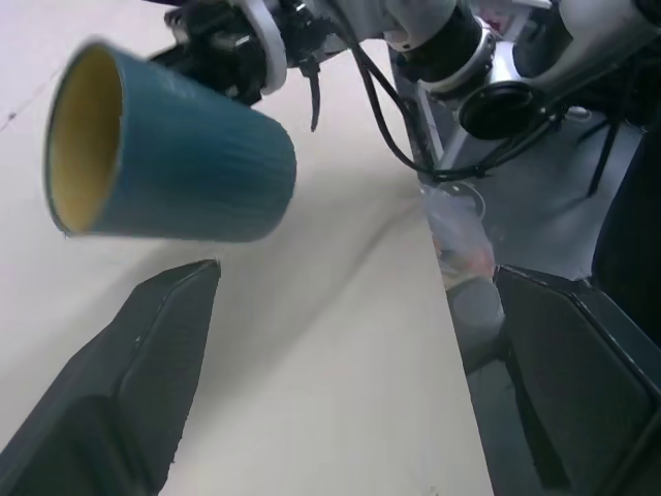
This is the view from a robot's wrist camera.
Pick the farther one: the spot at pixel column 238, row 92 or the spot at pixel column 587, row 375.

spot at pixel column 238, row 92

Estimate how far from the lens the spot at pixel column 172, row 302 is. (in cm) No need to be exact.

7

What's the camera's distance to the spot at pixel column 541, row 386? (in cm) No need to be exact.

8

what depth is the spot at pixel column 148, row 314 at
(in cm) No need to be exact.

7

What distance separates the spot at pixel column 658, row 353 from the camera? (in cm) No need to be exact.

6

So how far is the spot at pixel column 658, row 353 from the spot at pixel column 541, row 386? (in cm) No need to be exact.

2

